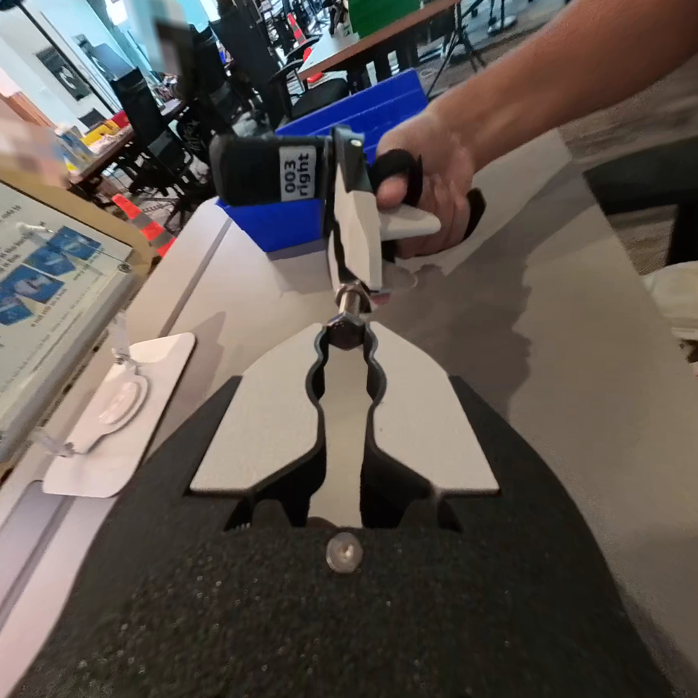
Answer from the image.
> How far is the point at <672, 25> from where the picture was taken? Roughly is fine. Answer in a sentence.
I'd say 229 millimetres.
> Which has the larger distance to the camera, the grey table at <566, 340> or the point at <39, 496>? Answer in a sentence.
The point at <39, 496> is the more distant one.
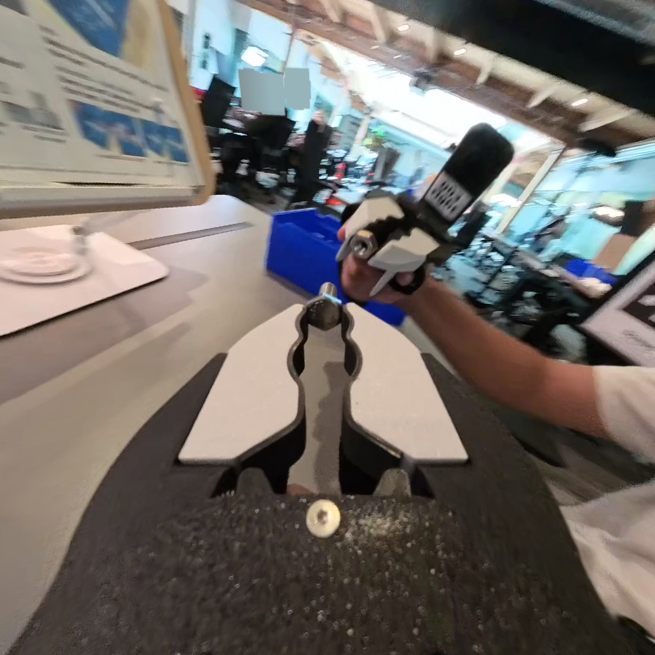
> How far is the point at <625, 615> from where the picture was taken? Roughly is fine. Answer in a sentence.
I'd say 273 millimetres.
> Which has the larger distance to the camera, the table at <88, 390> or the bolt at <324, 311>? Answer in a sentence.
The table is the more distant one.
